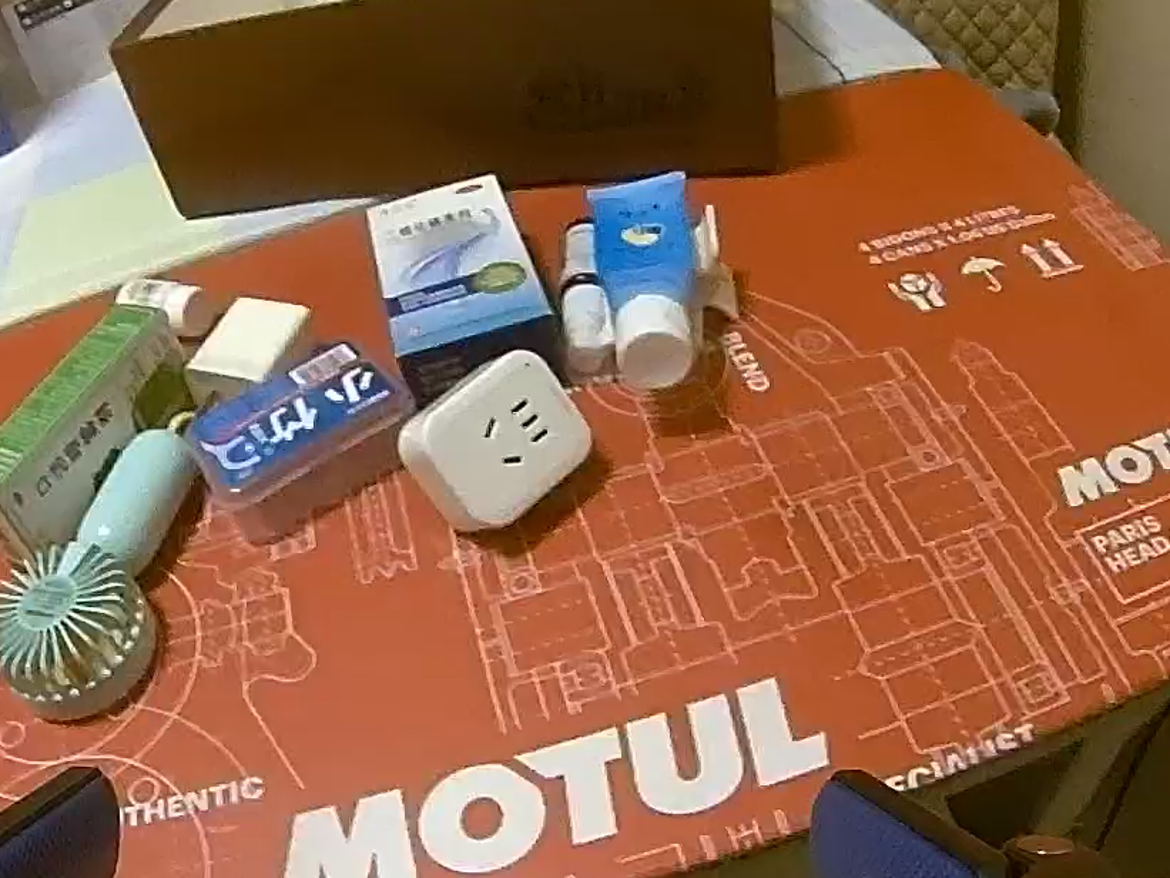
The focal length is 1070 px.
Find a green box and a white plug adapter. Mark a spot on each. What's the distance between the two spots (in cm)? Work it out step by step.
Green box: at (63, 438), depth ≈ 41.4 cm
White plug adapter: at (498, 438), depth ≈ 37.8 cm
Difference in the image plane ≈ 17.6 cm
Depth difference = 41.4 − 37.8 = 3.6 cm
Straight-line distance = √(difference in the image plane² + depth difference²) = √(17.6² + 3.6²) = 18.0 cm
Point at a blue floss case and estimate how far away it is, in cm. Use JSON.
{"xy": [298, 424], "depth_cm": 41.4}
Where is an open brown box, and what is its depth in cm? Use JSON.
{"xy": [469, 110], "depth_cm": 51.5}
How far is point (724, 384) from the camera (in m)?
0.425
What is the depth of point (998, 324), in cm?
41.5
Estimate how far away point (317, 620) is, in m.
0.389
